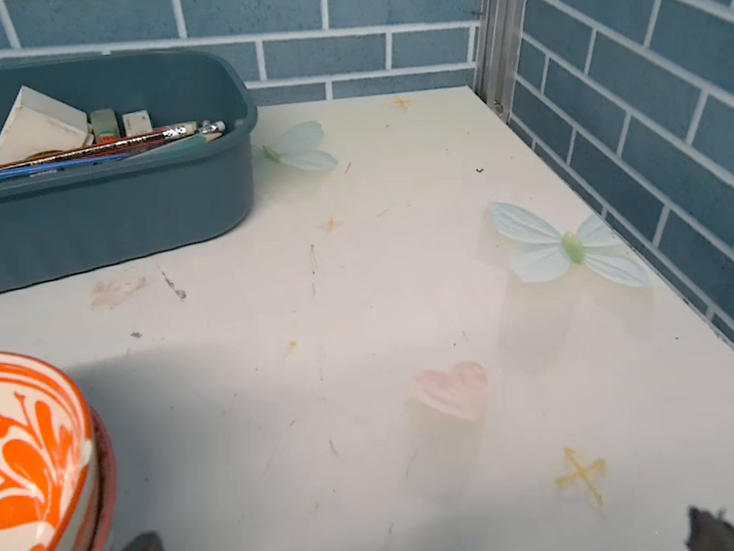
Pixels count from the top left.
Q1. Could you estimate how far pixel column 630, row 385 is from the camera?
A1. Seen from the camera, pixel column 630, row 385 lies at a depth of 10.4 inches.

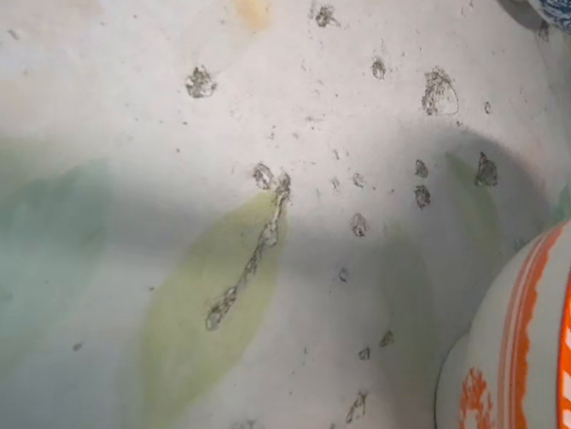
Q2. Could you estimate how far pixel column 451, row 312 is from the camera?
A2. Seen from the camera, pixel column 451, row 312 lies at a depth of 7.2 inches.

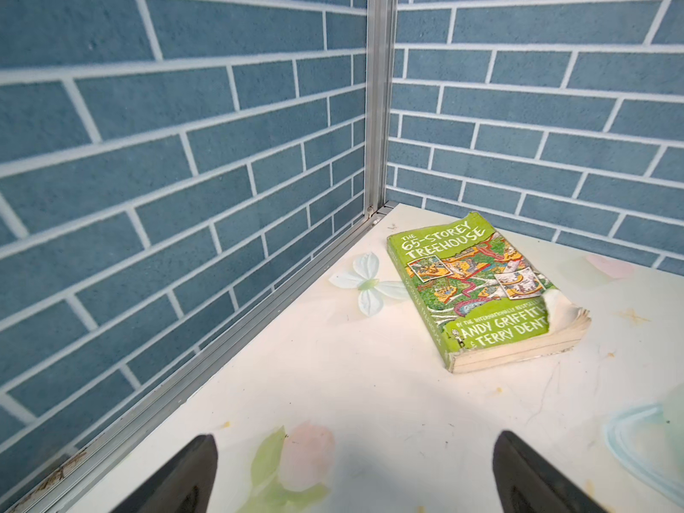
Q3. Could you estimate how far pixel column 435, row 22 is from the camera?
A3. Seen from the camera, pixel column 435, row 22 lies at a depth of 16.1 inches.

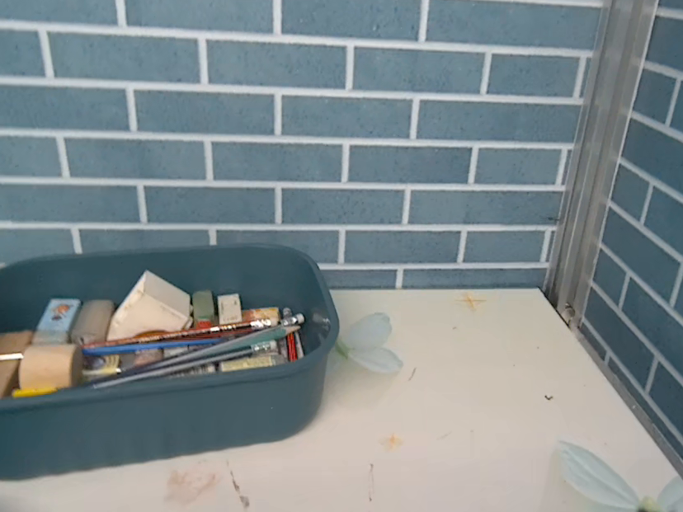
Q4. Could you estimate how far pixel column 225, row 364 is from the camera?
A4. Seen from the camera, pixel column 225, row 364 lies at a depth of 15.5 inches.

